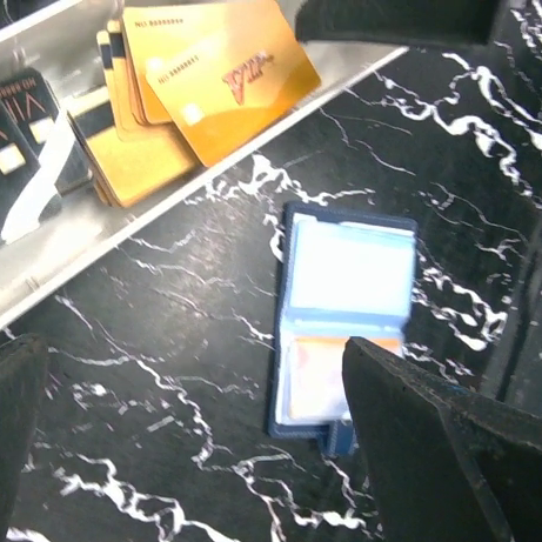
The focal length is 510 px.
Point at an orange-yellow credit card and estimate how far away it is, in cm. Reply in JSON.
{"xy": [235, 81], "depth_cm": 26.0}
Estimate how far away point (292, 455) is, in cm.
34.8
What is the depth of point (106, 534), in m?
0.31
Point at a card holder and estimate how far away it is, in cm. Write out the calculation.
Pixel: (346, 287)
Edge pixels: (332, 455), (351, 210)
Size in pixels = √((351 − 332)² + (455 − 210)²) = 246 px
Real size ≈ 16.7 cm
Depth = focal length × real size ÷ size in pixels = 510 × 16.7 ÷ 246 = 34.6 cm
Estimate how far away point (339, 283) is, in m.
0.34
